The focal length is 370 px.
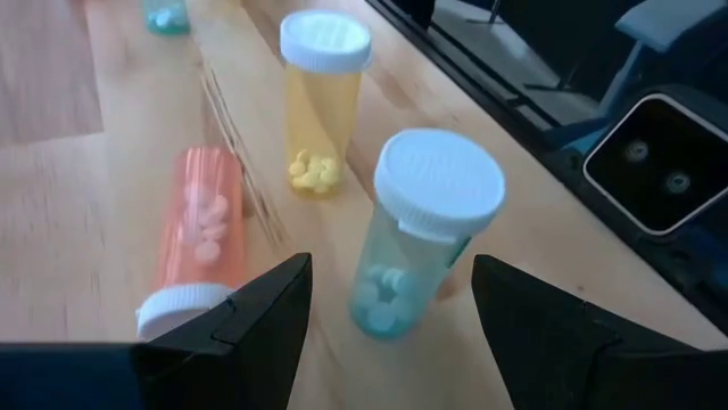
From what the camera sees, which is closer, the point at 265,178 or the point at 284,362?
the point at 284,362

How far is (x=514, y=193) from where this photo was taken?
169 millimetres

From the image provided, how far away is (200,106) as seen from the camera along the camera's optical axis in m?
0.171

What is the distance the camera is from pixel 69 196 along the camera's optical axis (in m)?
0.128

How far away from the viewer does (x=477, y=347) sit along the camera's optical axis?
0.118 metres

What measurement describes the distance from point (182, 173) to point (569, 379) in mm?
122

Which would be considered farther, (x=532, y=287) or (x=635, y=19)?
(x=635, y=19)

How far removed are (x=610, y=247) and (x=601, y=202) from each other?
2.1 cm

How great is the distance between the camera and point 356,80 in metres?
0.111

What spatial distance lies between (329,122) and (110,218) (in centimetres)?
8.2

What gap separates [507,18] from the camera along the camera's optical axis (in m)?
2.176

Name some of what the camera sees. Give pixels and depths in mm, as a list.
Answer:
- upright yellow bottle (320, 100): 114 mm
- upright blue-green bottle (423, 234): 72 mm

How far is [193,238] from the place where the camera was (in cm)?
11.6

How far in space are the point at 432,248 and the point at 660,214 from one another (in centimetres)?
12.1

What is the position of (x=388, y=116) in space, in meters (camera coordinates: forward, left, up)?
(0.190, -0.011, 0.047)

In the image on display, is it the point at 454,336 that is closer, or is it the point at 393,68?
the point at 454,336

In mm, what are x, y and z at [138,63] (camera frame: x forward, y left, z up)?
(184, 116, 73)

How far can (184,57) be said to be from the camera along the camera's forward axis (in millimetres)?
194
